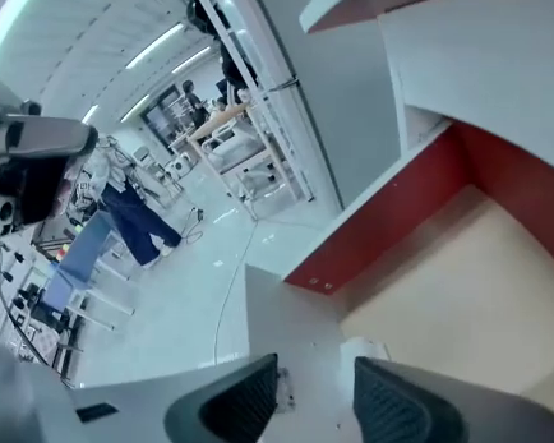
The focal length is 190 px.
the surface at x=243, y=141 z distance from camera: 155.0 centimeters
the surface at x=284, y=257 to the surface at x=341, y=225 depth separation: 86.5 centimeters
the surface at x=183, y=322 to the surface at x=192, y=309 straight line: 10.7 centimeters
closest between the surface at x=434, y=349 and the surface at x=183, y=322: the surface at x=434, y=349
